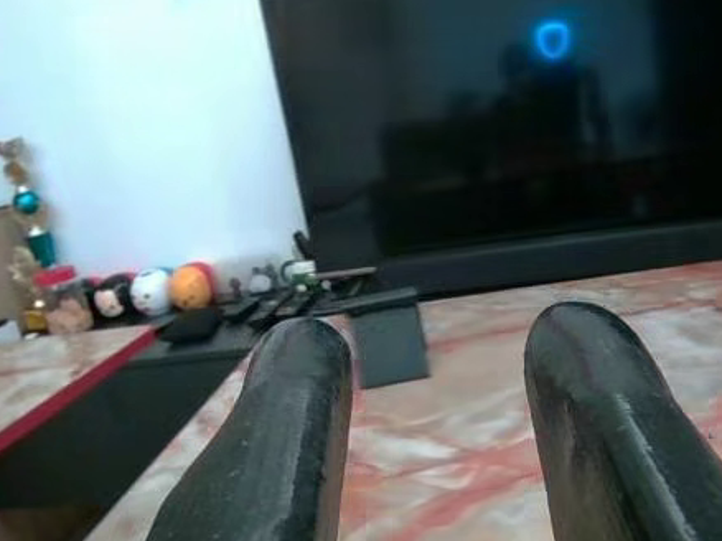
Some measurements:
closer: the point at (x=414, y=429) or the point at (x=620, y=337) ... the point at (x=620, y=337)
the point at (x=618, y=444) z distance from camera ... 6.8 cm
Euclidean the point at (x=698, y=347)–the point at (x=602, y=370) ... 52.0 cm
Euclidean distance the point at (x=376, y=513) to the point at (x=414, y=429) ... 10.6 cm
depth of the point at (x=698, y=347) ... 53.6 cm
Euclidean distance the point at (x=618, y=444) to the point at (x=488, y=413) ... 45.1 cm
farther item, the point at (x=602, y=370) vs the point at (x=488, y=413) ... the point at (x=488, y=413)
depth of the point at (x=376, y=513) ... 40.5 cm
